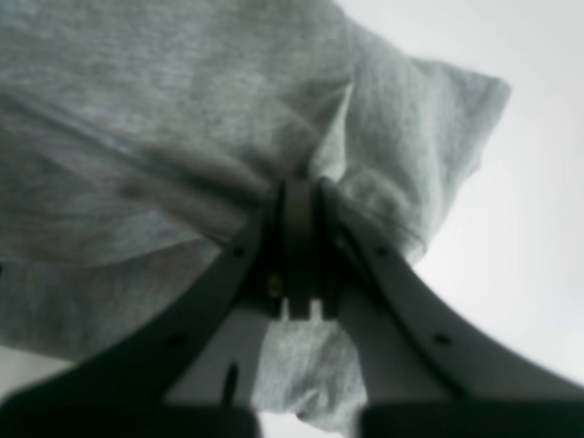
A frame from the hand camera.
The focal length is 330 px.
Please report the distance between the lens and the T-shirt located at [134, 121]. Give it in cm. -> Approx. 12.3 cm
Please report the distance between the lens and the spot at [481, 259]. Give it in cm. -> Approx. 20.6 cm
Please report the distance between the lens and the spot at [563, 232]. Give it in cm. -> Approx. 21.9 cm
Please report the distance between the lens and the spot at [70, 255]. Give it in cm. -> Approx. 12.5 cm
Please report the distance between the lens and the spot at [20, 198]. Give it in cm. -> Approx. 12.3 cm
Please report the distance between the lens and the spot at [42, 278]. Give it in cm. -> Approx. 12.7 cm
